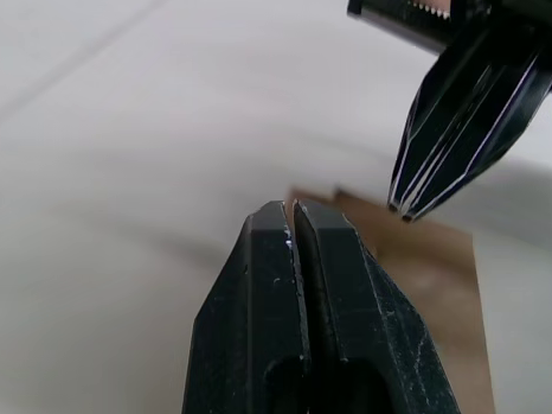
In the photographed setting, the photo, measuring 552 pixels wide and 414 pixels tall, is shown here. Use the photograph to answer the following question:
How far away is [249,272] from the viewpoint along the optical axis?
69 millimetres

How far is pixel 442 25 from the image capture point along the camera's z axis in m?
0.173

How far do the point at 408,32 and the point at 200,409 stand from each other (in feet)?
0.541

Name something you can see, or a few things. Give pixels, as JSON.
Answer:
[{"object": "box", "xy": [435, 262]}]

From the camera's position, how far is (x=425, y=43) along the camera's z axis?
180mm

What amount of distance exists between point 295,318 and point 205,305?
13mm

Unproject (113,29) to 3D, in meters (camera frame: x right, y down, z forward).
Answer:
(-0.121, -0.132, 0.334)

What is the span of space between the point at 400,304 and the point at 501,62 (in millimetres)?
101

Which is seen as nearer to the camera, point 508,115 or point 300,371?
point 300,371

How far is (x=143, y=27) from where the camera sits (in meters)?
0.346

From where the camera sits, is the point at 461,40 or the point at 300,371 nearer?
the point at 300,371

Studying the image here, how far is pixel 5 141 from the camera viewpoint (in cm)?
22.0

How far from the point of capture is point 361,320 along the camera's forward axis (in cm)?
6.2

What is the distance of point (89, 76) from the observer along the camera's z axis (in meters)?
0.280

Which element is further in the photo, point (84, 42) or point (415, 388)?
point (84, 42)

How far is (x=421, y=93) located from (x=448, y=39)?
52mm

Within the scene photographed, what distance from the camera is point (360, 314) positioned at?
0.063 meters

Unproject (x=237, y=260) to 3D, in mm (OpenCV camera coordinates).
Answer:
(-6, 8, 73)
